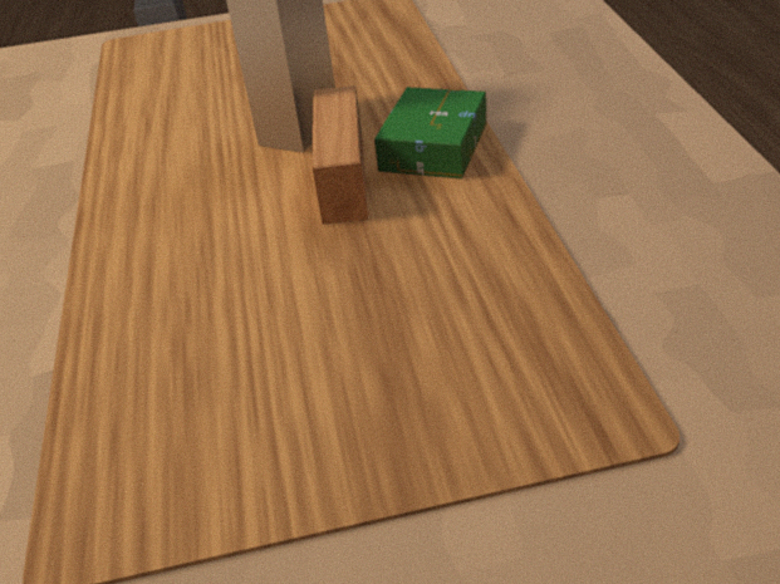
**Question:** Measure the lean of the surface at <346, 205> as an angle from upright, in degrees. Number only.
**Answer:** 0

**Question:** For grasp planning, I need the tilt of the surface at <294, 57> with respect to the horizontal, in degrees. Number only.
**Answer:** 90

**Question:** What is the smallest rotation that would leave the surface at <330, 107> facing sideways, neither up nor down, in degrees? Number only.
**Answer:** 90

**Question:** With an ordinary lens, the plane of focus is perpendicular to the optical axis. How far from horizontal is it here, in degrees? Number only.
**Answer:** 51

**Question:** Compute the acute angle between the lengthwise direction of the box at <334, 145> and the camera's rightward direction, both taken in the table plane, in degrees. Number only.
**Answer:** 87

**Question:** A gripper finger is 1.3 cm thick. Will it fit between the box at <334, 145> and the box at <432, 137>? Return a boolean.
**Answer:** False

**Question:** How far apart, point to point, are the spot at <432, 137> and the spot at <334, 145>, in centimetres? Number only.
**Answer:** 6.1

